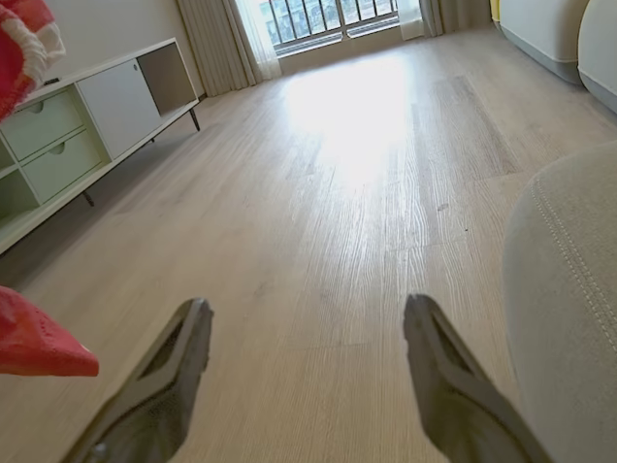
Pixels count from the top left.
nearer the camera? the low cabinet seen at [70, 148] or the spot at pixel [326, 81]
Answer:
The low cabinet seen at [70, 148]
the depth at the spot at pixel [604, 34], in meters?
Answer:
1.209 meters
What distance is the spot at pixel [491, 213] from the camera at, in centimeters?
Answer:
107.8 centimeters
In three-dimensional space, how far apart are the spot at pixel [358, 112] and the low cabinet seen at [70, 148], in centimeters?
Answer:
117.8 centimeters
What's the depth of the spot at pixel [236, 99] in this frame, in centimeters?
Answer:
322.8 centimeters
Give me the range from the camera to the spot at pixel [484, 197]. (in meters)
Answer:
1.151 meters
